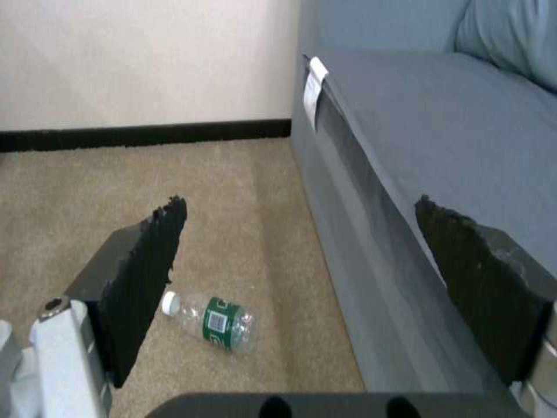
Query: Identify whichever of pixel (391, 248) and the bottle at pixel (211, 322) lies farther from the camera.
Result: The bottle at pixel (211, 322)
Query: Identify whichever of pixel (345, 55) and pixel (199, 61) lies farther from the camera.
Result: Pixel (199, 61)
Query: is pixel (316, 193) further away than 12 inches from cam
Reply YES or NO.
Result: YES
Query: please estimate depth for pixel (264, 222)
Result: 28.1 inches
Query: Please tell me the depth of pixel (51, 90) as seen from the camera.
Result: 29.6 inches
